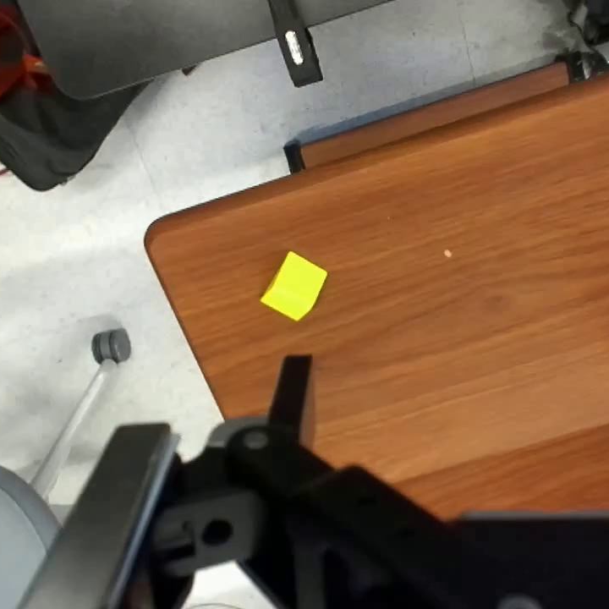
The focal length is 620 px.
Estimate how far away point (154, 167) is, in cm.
109.3
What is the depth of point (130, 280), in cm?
116.9
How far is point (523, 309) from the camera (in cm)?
44.3
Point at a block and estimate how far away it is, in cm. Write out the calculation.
Position in the image: (292, 293)
Endpoints: (281, 312), (310, 262)
Apparent size = √((310 - 281)² + (312 - 262)²) = 58 px
Actual size ≈ 4.1 cm
Depth = focal length × actual size / apparent size = 620 × 4.1 / 58 = 43.8 cm
